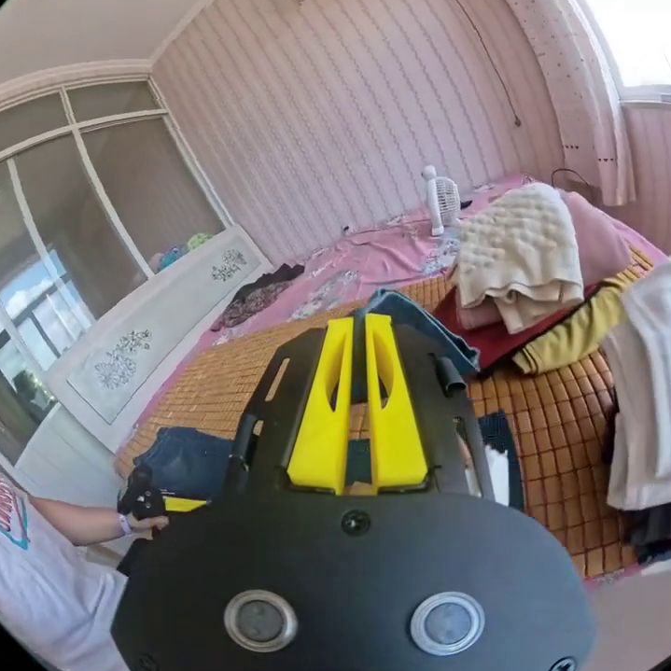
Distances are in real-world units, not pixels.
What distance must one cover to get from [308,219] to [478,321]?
6.205 ft

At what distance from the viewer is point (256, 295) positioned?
5.149ft

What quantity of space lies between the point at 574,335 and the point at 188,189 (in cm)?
261.3

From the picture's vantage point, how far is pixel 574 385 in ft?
1.059

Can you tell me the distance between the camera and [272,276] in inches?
70.70

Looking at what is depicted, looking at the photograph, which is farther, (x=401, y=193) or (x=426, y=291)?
(x=401, y=193)

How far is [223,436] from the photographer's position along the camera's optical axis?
731 millimetres

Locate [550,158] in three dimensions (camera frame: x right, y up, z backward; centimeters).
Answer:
(146.7, 120.5, -114.0)

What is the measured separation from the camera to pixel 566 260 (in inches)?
10.98

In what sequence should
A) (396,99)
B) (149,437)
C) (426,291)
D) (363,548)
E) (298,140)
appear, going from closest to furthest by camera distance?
(363,548)
(426,291)
(149,437)
(396,99)
(298,140)

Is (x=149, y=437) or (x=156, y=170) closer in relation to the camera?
(x=149, y=437)

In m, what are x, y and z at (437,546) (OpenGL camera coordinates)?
(0.019, -0.042, -0.040)

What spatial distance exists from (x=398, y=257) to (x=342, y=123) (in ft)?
3.827

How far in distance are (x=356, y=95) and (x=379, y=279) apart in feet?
4.493

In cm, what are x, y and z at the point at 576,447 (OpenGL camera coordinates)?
(34.4, -17.3, -25.9)

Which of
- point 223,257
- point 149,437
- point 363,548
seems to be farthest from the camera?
point 223,257

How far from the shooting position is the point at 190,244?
6.020ft

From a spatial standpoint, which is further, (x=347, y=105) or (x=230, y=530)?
(x=347, y=105)

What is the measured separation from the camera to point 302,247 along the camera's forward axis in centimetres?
218.6

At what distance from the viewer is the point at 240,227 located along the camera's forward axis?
85.06 inches

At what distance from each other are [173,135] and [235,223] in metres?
1.042

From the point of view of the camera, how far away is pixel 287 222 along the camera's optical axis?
6.774 feet

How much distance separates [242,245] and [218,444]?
186.5 centimetres
